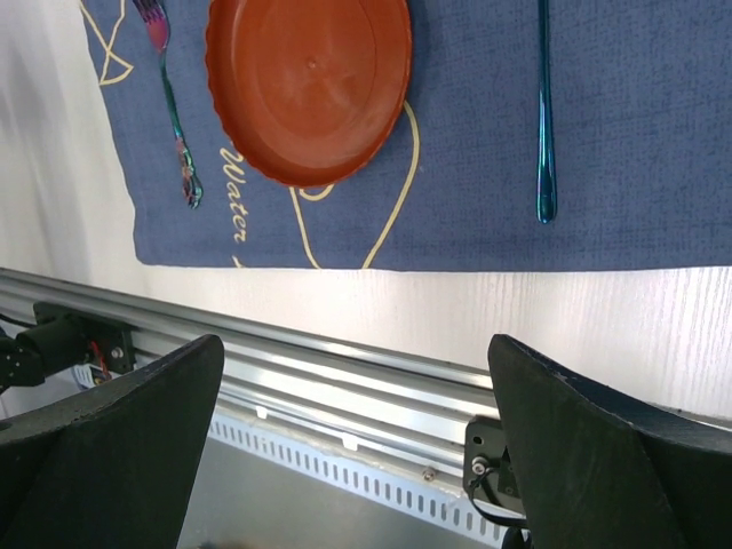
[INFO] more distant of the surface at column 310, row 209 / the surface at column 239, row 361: The surface at column 239, row 361
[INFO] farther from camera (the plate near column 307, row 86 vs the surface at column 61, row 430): The plate near column 307, row 86
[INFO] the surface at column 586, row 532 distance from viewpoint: 8.6 cm
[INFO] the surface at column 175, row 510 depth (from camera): 11.1 cm
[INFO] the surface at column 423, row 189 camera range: 30.9 cm
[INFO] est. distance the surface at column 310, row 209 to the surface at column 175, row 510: 27.3 cm
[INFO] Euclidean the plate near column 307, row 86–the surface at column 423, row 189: 11.7 cm
